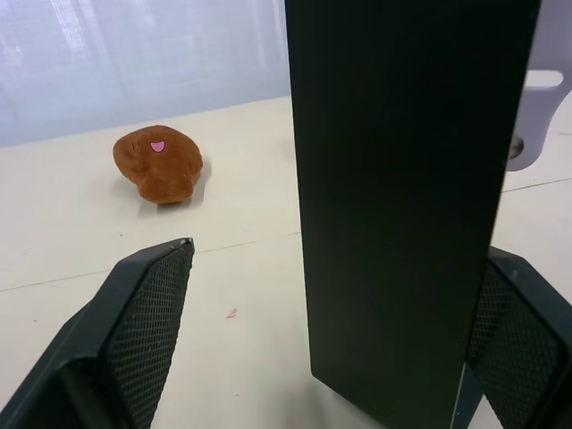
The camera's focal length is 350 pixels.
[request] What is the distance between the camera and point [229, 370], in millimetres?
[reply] 167 millimetres
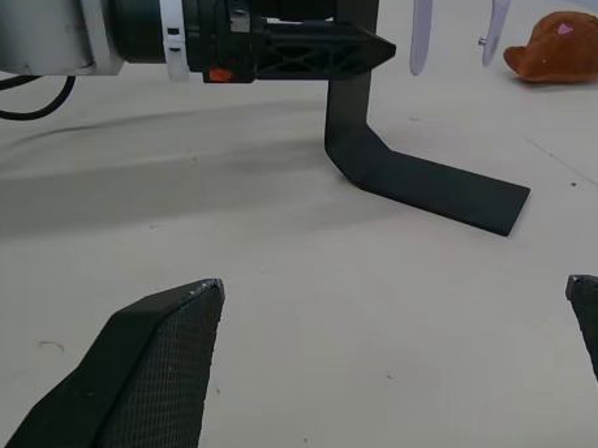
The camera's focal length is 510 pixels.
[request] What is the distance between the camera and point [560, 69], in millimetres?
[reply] 446 millimetres
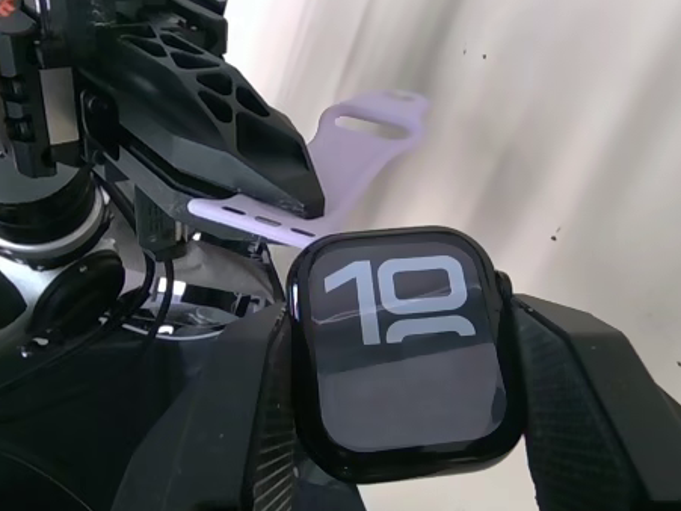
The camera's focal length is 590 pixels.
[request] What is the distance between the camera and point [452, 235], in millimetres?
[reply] 103 millimetres
